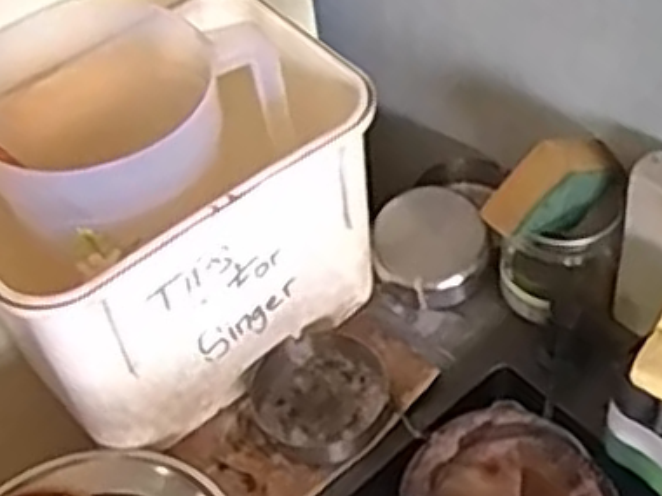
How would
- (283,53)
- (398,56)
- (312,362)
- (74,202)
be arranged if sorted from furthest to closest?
(398,56), (312,362), (283,53), (74,202)

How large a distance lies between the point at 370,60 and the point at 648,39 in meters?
0.34

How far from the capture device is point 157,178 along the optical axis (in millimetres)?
673

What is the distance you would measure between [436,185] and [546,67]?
15.2cm

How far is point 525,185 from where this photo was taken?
721 millimetres

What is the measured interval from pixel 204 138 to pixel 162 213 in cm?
5.7

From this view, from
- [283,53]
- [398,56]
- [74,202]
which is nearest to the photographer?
[74,202]

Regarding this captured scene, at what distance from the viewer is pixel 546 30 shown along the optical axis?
2.517 feet

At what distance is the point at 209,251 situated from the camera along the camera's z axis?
0.68 meters

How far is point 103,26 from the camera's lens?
2.488ft

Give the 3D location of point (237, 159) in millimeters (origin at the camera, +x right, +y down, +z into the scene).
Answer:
(-63, -61, 734)

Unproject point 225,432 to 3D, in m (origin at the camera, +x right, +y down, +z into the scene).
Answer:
(-0.078, 0.139, 0.795)

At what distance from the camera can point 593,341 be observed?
32.03 inches

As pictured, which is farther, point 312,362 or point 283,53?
point 312,362

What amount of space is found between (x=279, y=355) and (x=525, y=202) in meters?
0.23

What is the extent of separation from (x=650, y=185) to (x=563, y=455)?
0.663 ft

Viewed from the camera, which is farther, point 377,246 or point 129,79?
point 377,246

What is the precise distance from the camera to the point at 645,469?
722mm

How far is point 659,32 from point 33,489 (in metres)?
0.52

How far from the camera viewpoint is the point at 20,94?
73.8cm

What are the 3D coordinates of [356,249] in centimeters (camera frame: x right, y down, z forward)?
(1.9, 0.1, 79.2)

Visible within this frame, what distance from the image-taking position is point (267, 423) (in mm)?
793

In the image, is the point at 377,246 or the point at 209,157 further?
the point at 377,246
